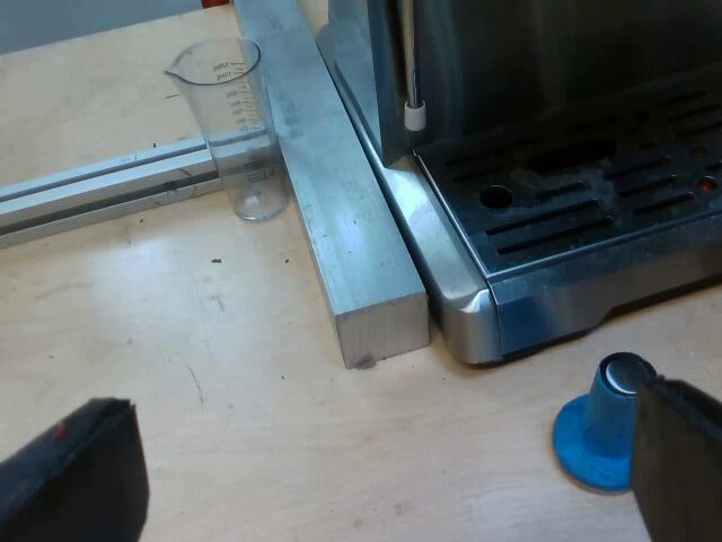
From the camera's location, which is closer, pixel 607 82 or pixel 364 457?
pixel 364 457

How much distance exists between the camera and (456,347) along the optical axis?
37.4 centimetres

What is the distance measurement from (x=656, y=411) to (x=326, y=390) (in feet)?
0.95

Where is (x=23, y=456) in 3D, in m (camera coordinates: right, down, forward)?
(-0.048, 0.023, 0.095)

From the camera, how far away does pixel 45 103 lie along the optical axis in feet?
2.01

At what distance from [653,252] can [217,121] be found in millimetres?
261

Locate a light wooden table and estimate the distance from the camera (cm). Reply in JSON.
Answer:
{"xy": [225, 374], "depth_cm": 40.3}

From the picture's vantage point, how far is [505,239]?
0.37 meters

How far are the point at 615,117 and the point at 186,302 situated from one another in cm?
29.5

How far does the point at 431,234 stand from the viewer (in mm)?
384

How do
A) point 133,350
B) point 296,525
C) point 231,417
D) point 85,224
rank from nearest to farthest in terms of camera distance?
1. point 296,525
2. point 231,417
3. point 133,350
4. point 85,224

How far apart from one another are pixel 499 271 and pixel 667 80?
0.20 m

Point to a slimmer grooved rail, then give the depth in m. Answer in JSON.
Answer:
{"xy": [103, 185], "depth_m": 0.483}

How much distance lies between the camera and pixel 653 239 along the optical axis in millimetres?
364

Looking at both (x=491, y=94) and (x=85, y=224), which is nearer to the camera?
(x=491, y=94)

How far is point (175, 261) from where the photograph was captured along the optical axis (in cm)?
46.8

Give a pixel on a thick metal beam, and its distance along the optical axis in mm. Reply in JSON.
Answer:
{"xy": [340, 215], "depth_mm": 405}

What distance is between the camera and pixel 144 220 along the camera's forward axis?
19.64 inches

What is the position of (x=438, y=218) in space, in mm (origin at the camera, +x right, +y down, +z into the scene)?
(39, -40, 390)

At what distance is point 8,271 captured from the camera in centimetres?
47.9
